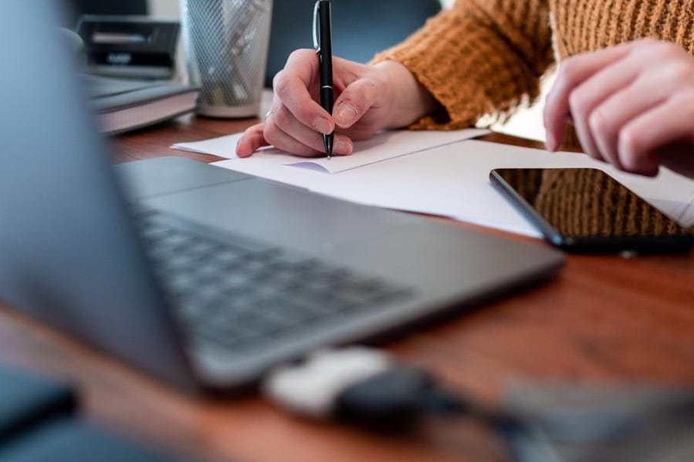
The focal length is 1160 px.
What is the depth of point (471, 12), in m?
1.19
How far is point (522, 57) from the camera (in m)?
1.20
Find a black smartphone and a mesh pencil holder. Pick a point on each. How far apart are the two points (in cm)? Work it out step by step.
Black smartphone: pixel (589, 210), depth ≈ 69.9 cm
Mesh pencil holder: pixel (226, 47), depth ≈ 106.3 cm
Gap in the image plane ≈ 29.9 cm
Depth gap = 106.3 - 69.9 = 36.4 cm
Total distance = sqrt(gap in the image plane^2 + depth gap^2) = sqrt(29.9^2 + 36.4^2) = 47.1 cm
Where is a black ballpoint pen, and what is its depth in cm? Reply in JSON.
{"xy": [326, 62], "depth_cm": 91.1}
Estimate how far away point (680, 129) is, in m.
0.64
